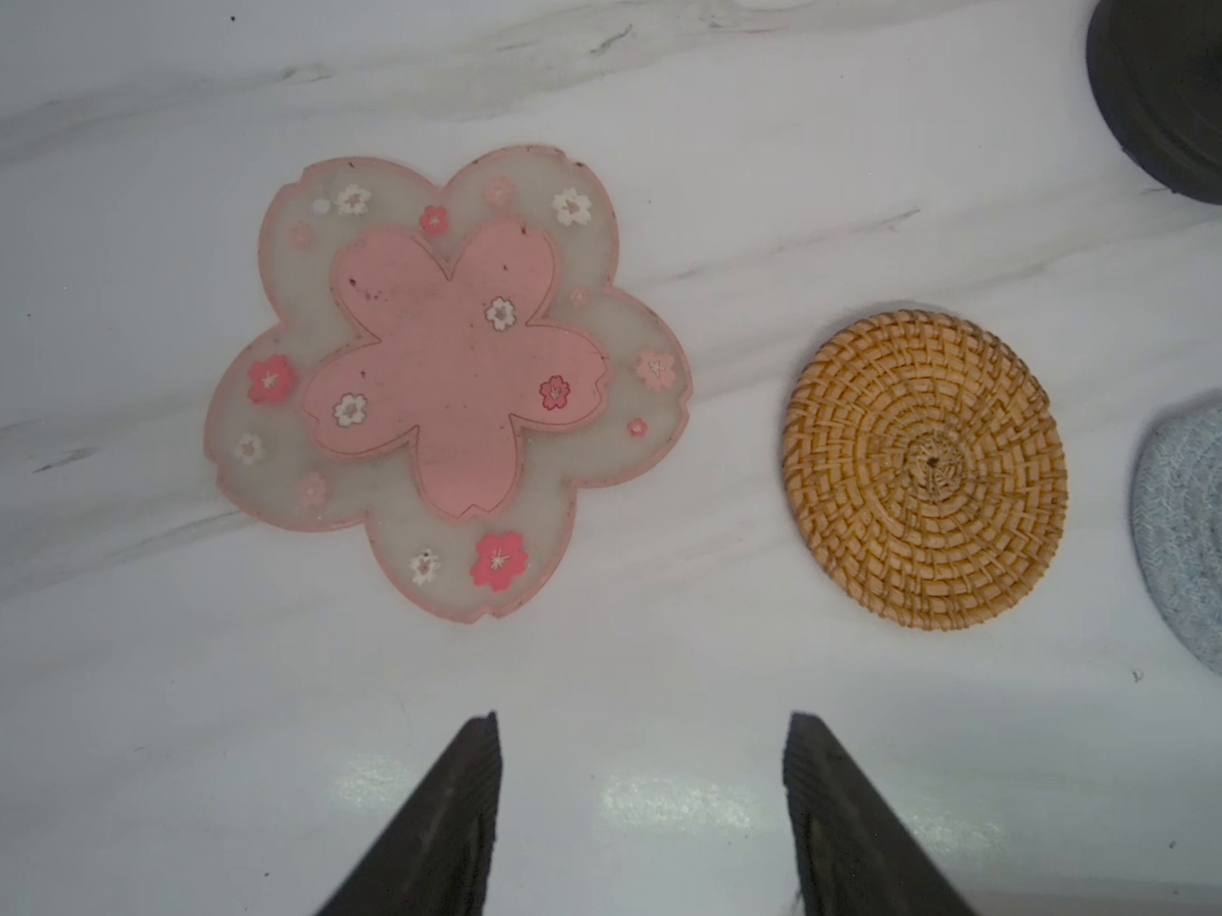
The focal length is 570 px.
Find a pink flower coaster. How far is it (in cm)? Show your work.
Location: (459, 383)
Endpoints: (259, 254), (651, 466)
Apparent span = √((651 − 259)² + (466 − 254)²) = 446 px
Real span ≈ 14.7 cm
Distance = focal length × real span ÷ apparent span = 570 × 14.7 ÷ 446 = 18.8 cm
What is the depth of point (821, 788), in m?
0.078
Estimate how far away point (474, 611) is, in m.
0.181
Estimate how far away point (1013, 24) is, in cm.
25.0
